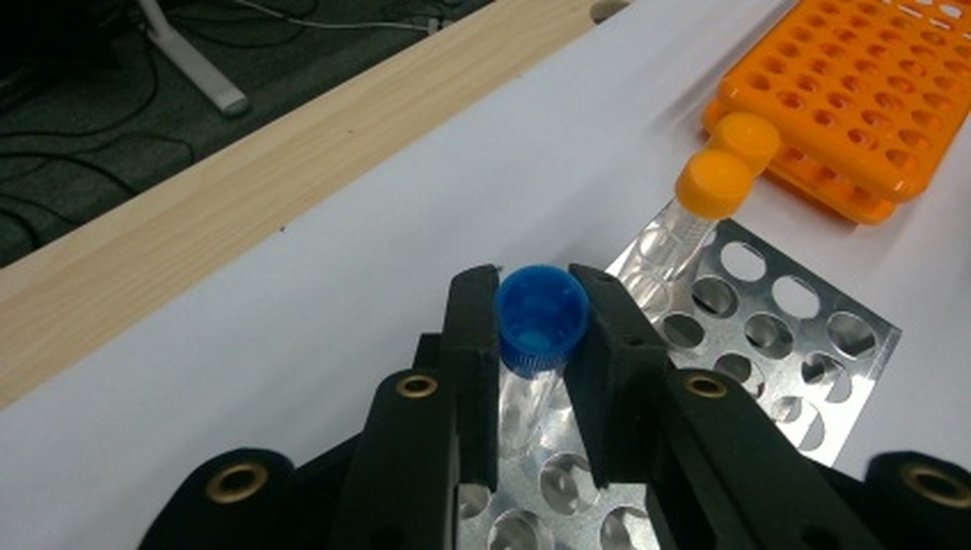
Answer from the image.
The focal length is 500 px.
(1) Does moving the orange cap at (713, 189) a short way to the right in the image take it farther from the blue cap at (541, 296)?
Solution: Yes.
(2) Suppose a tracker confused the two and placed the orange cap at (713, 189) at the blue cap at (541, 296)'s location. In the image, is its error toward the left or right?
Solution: Left.
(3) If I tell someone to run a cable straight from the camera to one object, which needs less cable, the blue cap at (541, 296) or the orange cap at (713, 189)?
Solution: The blue cap.
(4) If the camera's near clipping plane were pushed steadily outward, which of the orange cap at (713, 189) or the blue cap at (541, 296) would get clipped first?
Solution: The blue cap.
